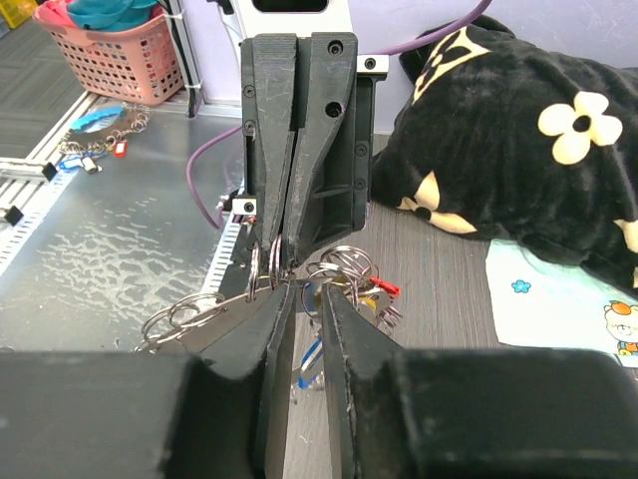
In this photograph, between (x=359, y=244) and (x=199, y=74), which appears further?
(x=199, y=74)

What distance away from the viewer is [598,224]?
54.0 centimetres

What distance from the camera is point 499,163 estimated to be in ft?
1.863

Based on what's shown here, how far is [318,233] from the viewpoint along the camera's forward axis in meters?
0.196

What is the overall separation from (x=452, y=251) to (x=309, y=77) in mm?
524

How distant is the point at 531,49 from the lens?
582 mm

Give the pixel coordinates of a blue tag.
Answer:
(313, 354)

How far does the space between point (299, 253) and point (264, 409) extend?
9.3cm

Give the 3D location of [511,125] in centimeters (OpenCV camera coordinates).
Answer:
(28.5, -17.1, 55.9)

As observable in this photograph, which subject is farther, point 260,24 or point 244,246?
point 244,246

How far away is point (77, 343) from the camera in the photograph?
55.7 cm

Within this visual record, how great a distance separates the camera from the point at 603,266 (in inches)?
22.92

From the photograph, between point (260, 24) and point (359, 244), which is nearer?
point (260, 24)

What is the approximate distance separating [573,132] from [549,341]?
29.1cm

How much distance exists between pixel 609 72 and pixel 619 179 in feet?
0.557

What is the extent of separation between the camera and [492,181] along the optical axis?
58.0 centimetres

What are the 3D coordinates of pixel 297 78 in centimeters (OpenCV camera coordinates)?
(-0.8, -8.1, 19.1)

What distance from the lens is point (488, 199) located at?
1.961 feet

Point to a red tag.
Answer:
(384,287)

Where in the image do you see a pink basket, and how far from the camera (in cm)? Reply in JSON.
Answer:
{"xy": [110, 54], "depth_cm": 80.2}
